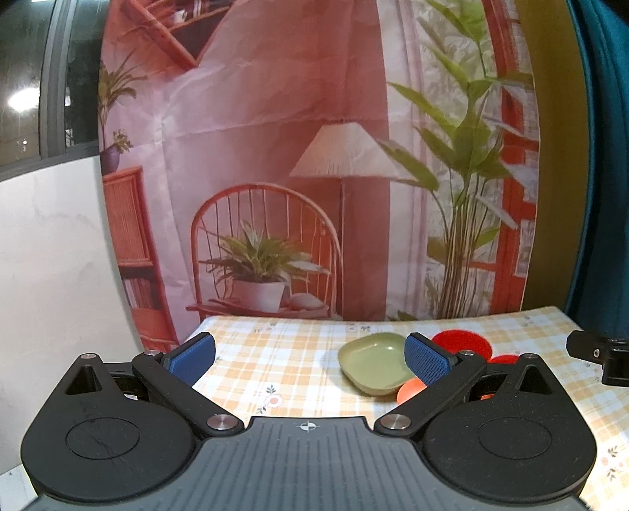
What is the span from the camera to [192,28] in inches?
21.44

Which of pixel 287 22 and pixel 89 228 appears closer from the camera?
pixel 287 22

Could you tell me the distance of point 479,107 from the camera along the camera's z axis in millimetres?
510

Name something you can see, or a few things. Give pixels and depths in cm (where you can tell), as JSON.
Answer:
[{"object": "green plate", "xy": [374, 362], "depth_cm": 51.4}, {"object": "pink plate", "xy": [409, 391]}, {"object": "printed backdrop", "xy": [315, 177], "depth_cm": 64.4}, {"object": "white wall", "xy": [51, 256]}, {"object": "red bowl", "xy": [462, 340], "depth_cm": 49.0}]

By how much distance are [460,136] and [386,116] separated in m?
0.173

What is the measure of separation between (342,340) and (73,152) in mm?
1141

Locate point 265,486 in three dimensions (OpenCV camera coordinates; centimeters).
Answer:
(-0.7, 3.8, 4.0)

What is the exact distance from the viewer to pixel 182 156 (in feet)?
2.231

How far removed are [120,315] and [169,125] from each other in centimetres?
75.0

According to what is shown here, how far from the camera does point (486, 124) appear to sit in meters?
0.521

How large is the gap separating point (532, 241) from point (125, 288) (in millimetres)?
1242

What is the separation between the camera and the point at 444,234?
0.635m

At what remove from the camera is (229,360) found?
546 mm

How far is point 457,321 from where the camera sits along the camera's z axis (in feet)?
2.042

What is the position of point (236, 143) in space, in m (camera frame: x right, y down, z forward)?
(-0.173, -0.292, 0.647)

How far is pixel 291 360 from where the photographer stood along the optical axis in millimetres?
542

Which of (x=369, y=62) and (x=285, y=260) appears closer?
(x=369, y=62)

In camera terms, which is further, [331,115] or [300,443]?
[331,115]
